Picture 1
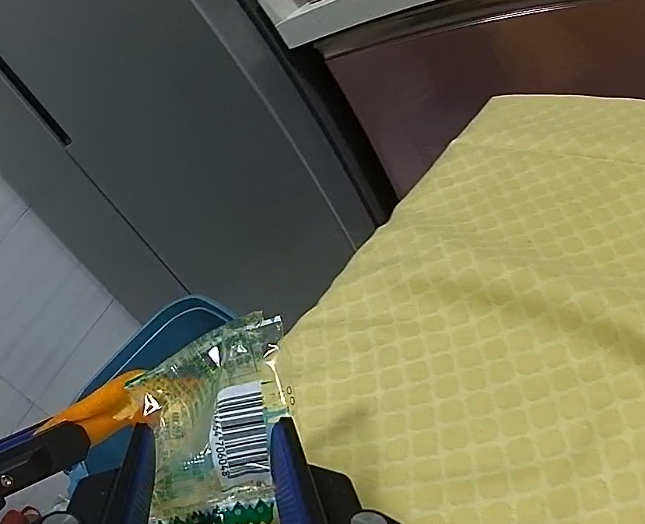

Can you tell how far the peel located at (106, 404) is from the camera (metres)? 0.176
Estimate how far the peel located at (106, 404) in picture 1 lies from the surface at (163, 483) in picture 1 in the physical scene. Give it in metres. 0.072
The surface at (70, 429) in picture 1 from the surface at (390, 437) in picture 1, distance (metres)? 0.134
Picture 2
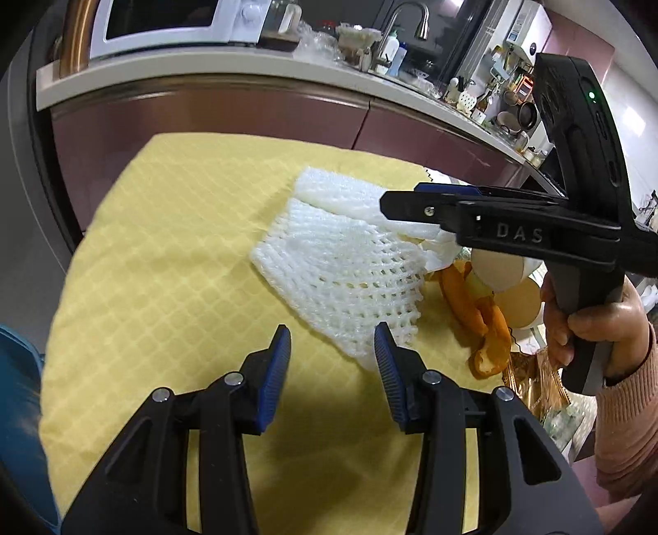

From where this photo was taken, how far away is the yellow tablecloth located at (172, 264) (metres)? 0.132
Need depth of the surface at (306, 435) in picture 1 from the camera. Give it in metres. 0.198
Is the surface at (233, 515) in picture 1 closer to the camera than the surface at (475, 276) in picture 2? yes
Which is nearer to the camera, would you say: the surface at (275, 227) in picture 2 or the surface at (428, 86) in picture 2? surface at (275, 227) in picture 2
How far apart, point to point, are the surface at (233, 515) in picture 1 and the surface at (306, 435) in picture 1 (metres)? 0.092
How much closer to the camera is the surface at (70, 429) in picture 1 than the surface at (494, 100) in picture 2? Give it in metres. 1.269
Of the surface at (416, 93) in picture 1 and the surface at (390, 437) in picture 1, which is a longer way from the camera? surface at (416, 93) in picture 1
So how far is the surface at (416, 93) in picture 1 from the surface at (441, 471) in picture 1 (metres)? 0.541
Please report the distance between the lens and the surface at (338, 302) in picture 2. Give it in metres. 0.148
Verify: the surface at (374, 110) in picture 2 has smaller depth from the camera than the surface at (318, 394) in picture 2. no
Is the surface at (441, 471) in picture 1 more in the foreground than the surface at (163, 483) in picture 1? no
